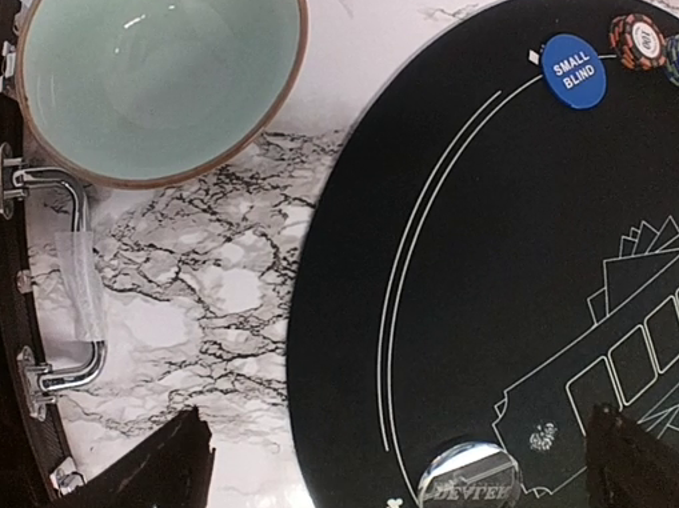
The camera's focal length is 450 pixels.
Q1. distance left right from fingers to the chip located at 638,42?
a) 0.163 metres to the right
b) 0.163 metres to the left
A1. a

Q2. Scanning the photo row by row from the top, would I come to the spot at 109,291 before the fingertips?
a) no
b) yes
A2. b

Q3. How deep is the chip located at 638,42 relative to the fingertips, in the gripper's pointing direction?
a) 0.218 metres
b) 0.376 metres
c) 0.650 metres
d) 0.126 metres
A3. a

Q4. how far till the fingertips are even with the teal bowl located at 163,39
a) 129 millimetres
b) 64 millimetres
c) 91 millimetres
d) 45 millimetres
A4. a

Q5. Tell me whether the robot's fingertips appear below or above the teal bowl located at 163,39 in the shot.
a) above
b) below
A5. b

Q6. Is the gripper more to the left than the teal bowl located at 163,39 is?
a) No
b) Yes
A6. a

